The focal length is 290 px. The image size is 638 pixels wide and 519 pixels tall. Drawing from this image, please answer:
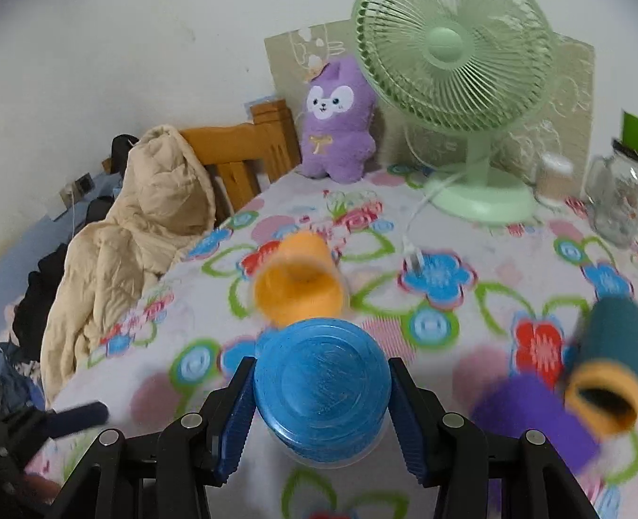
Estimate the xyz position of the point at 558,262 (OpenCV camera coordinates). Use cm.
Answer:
(26.6, -0.5, 24.2)

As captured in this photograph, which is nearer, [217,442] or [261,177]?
[217,442]

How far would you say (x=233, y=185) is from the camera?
704 millimetres

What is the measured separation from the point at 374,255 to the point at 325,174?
24.2 centimetres

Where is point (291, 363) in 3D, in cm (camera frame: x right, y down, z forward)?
(-1.0, 3.7, 10.0)

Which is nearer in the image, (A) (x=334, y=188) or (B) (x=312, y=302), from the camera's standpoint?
(B) (x=312, y=302)

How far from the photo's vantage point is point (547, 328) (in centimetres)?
18.6

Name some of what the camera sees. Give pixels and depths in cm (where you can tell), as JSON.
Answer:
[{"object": "purple plush", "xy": [339, 119], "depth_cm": 41.7}, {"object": "green fan", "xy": [456, 91], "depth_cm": 22.4}, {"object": "glass jar", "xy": [621, 195]}, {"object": "purple cup", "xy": [541, 426]}, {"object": "blue cup", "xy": [322, 388], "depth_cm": 9.4}, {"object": "teal cup", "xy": [612, 360]}]

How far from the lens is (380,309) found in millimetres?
242

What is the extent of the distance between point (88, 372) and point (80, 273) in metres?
0.26

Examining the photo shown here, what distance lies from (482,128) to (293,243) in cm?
23.3

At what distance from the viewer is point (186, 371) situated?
222 millimetres

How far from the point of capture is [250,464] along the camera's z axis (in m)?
0.15

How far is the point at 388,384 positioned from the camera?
0.10m

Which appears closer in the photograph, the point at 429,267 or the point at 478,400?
the point at 478,400

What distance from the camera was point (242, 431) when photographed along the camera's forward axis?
0.08 meters

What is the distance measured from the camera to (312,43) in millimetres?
430

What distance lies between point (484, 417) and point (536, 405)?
0.098ft
